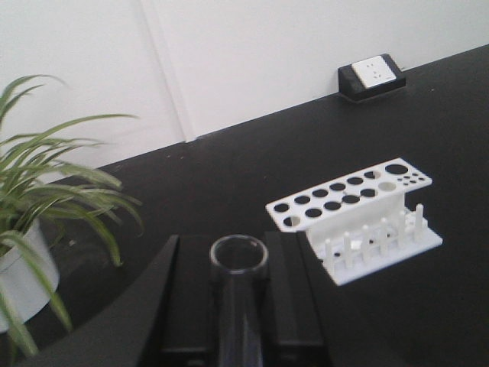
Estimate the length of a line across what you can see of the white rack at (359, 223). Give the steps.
Physical span ≈ 13.5 cm
Edges: (342, 177), (377, 269)
Span in pixels = √((377 - 342)² + (269 - 177)²) = 98 px
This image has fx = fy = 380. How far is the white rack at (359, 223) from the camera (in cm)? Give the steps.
Distance from the camera = focal length · physical span / span in pixels = 380 · 13.5 / 98 = 52.3 cm
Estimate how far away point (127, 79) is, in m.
0.861
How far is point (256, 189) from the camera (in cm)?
73.2
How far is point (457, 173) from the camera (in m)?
0.660
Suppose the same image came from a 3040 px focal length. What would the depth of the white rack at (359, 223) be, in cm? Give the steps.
Distance from the camera = focal length · physical span / span in pixels = 3040 · 13.5 / 98 = 418.8 cm
